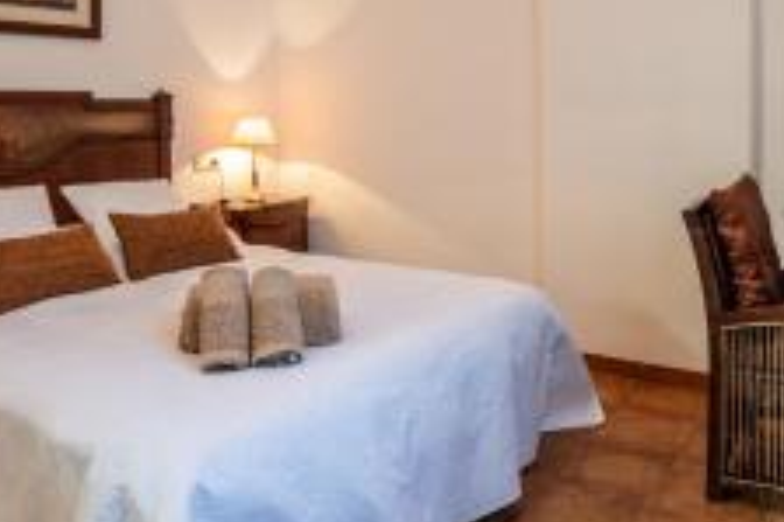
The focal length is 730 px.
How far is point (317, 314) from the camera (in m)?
1.970
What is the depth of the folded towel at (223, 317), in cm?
184.0
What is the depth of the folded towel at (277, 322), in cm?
186.5
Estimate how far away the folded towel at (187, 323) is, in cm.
193.2
